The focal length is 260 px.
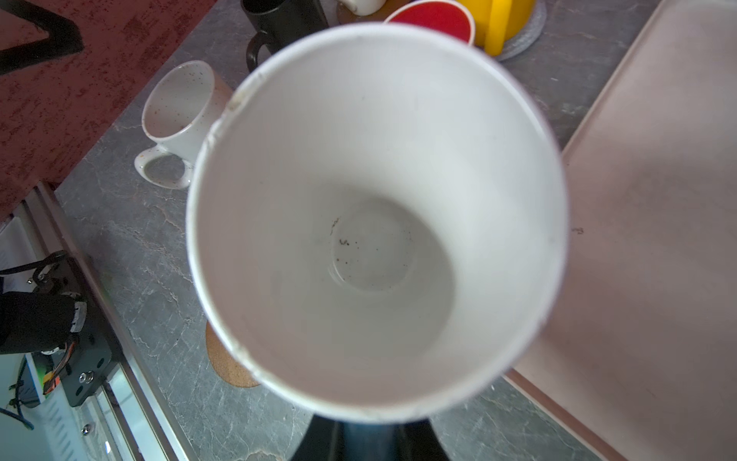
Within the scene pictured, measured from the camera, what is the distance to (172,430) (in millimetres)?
264

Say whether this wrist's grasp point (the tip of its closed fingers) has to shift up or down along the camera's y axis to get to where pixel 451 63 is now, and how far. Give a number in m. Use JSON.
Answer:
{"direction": "up", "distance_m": 0.083}

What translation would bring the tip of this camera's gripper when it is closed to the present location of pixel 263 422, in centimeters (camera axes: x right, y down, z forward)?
(-9.2, 12.3, 14.7)

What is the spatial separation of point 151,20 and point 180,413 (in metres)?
0.619

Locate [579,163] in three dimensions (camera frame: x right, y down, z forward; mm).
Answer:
(192, -50, 230)

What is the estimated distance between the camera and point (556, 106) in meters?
0.254

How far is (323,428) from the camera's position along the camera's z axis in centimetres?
6.2

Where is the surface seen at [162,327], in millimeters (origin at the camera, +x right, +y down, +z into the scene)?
(-238, 114, 306)

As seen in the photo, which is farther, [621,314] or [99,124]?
[99,124]

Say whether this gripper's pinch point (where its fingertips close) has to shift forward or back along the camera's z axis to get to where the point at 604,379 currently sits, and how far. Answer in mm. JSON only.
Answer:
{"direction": "forward", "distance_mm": 90}

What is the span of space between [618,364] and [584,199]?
0.390 ft

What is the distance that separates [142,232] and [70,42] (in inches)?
10.01

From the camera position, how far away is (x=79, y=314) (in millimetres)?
324

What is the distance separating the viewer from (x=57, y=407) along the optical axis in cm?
30.7

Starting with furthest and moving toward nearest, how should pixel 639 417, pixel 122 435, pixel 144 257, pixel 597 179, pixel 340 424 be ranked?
pixel 144 257 → pixel 122 435 → pixel 597 179 → pixel 639 417 → pixel 340 424

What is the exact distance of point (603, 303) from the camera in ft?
0.646

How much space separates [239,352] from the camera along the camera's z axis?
0.175ft

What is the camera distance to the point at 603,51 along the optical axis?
258 millimetres

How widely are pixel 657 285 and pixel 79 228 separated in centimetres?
69.5

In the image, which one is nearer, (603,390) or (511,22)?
(603,390)

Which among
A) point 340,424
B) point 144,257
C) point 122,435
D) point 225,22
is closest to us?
point 340,424

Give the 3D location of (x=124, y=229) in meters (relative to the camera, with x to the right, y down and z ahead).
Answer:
(-0.345, 0.009, 0.374)

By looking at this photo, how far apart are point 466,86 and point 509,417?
0.230 m

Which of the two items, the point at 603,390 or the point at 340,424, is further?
the point at 603,390

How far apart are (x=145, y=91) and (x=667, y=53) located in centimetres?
71.7

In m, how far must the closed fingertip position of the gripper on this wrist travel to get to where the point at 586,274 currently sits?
0.210

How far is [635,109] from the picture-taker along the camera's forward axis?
9.06 inches
